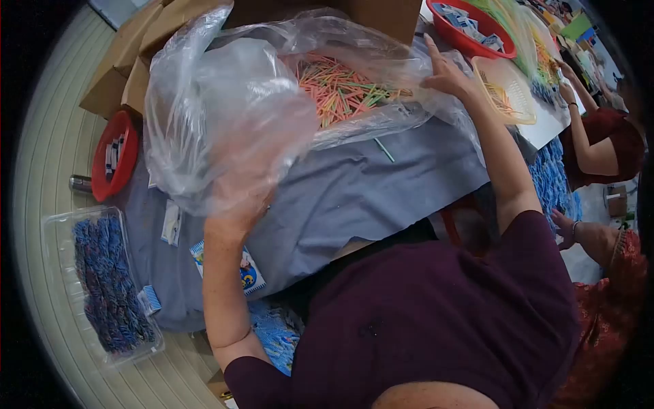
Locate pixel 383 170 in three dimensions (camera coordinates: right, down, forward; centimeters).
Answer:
(8.9, -6.6, 37.6)

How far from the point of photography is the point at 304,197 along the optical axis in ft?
1.235

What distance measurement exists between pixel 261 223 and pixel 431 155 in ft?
1.156

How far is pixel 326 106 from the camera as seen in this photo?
378 millimetres

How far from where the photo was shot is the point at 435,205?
0.372m

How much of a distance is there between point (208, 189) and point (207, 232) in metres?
0.086

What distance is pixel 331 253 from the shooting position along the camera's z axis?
0.368 meters

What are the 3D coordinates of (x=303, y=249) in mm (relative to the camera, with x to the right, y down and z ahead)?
(-55, 76, 368)

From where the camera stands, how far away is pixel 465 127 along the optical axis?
0.352 metres

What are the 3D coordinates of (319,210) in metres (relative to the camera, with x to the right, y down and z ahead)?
(-0.028, 0.006, 0.373)

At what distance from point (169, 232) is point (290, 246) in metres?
0.299

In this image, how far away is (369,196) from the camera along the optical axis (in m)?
0.373

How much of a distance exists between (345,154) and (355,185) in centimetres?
6.1

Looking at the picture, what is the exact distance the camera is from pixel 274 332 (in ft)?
1.708

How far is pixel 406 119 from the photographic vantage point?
0.327 metres

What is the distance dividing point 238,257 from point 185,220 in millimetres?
280

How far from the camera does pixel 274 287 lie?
37.0 centimetres
